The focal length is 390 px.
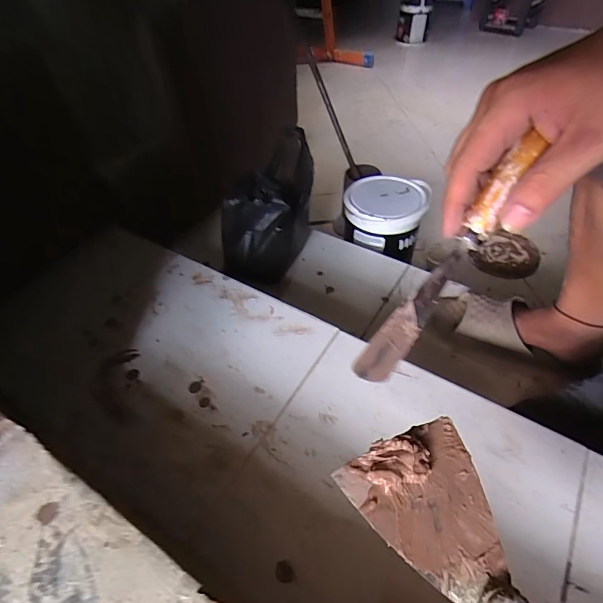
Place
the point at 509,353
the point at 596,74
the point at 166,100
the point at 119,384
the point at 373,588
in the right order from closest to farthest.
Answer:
1. the point at 596,74
2. the point at 373,588
3. the point at 119,384
4. the point at 509,353
5. the point at 166,100

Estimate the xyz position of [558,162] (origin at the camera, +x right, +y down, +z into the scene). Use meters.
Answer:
(0.135, -0.074, 0.204)

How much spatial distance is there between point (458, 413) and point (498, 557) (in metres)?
0.226

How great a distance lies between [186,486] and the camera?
0.400 meters

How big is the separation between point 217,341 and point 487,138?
1.313ft

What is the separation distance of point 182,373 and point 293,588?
0.260 m

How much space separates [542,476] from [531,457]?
0.020m

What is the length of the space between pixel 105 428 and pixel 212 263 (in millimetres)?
426

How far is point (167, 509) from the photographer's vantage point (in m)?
0.386

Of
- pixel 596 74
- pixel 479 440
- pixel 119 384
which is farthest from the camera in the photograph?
pixel 119 384

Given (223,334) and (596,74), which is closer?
(596,74)

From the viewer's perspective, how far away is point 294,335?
520 mm

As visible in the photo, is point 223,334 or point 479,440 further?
point 223,334

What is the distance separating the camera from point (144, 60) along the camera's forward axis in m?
0.688

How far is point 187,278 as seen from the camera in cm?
60.3

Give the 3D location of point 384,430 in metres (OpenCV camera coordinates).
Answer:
(0.092, 0.143, 0.429)

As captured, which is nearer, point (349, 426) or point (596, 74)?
point (596, 74)

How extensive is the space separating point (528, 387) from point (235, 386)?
45.9 cm

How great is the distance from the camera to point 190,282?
1.956ft

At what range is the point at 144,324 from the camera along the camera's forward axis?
21.35 inches

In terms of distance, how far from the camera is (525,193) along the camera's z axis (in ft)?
0.706

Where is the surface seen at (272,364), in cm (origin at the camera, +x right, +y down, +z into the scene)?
(-3.7, 8.1, 49.4)

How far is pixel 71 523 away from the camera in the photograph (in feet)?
0.941
